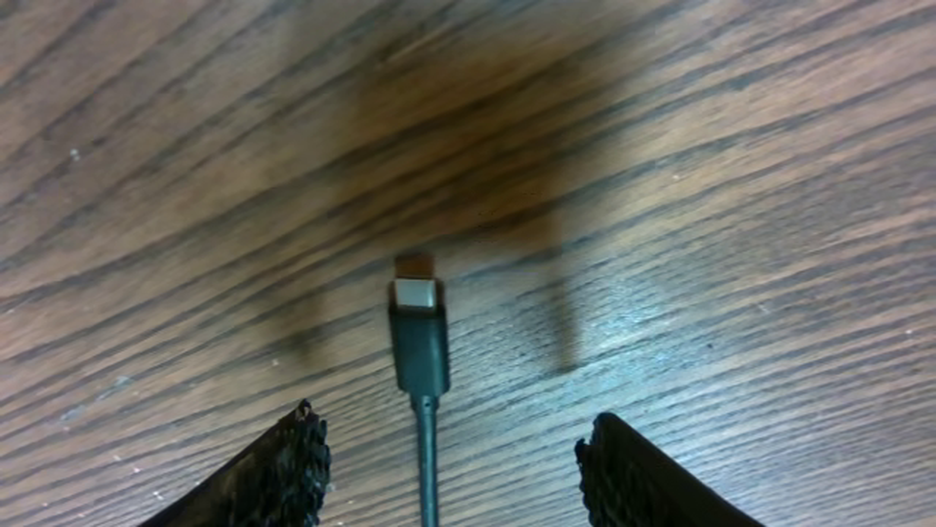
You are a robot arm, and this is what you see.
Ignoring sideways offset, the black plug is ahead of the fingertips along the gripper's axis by 1.4 centimetres.
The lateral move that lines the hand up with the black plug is 0.9 centimetres to the left.
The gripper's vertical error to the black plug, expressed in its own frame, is 2.1 centimetres up.
